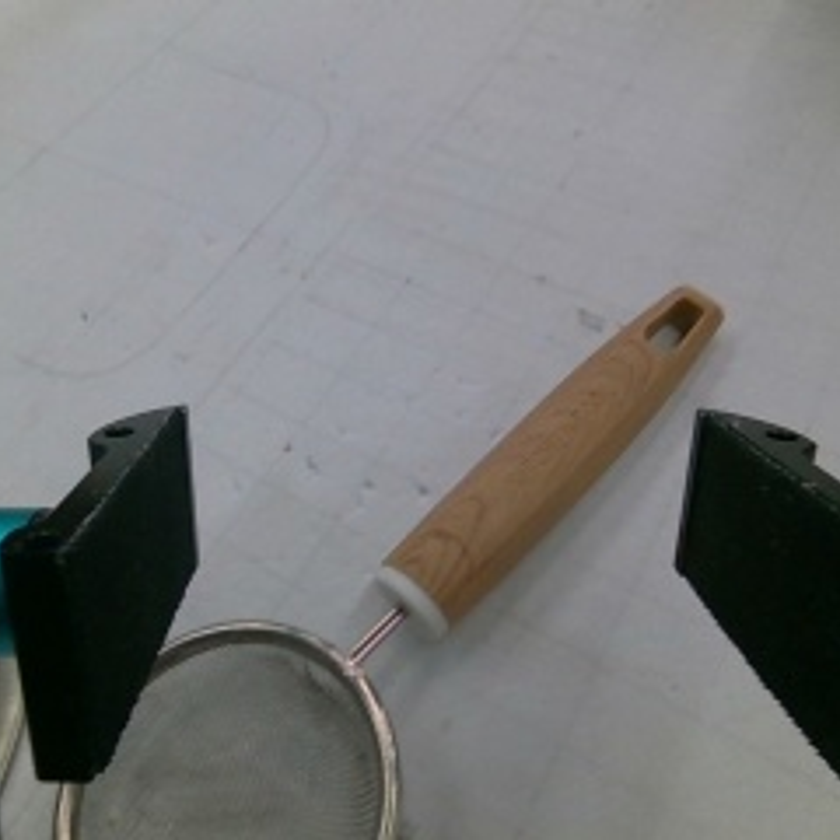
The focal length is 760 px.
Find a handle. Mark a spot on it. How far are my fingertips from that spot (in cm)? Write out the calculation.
Where the fingertips would meet: pixel (434, 462), depth ≈ 11.2 cm
Handle: pixel (558, 467), depth ≈ 17.8 cm
Forward = object depth - fingertip depth = 17.8 - 11.2 = 6.6 cm
Right of the fingertips ≈ 3.6 cm
Down from the fingertips ≈ 0.5 cm
Distance = √(forward² + right² + down²) = √(6.6² + 3.6² + 0.5²) = 7.5 cm
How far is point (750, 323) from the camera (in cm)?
21.7
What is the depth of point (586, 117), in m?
0.271
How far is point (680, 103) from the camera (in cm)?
27.1
